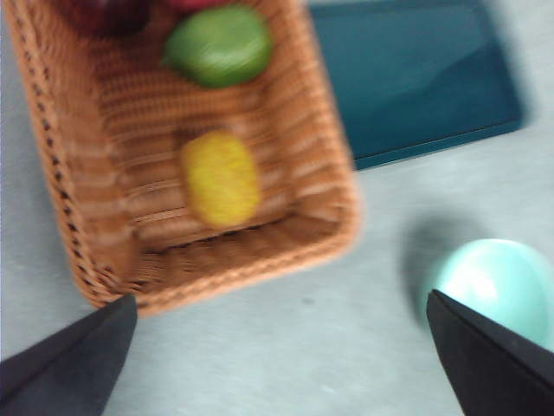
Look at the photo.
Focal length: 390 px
[request] distance camera the red fruit at [97, 17]
[centimeters]
[reply] 27.1
[request] distance camera the brown wicker basket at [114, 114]
[centimeters]
[reply] 30.1
[request] what in-plane offset gets the end effector aligned with the brown wicker basket in the wrist cam view
[centimeters]
[reply] 13.0 left, 3.3 up
[request] What left/right and up/down correction puts the red fruit at [97, 17] dead ahead of the jaws? [centimeters]
[reply] 12.9 left, 9.9 up
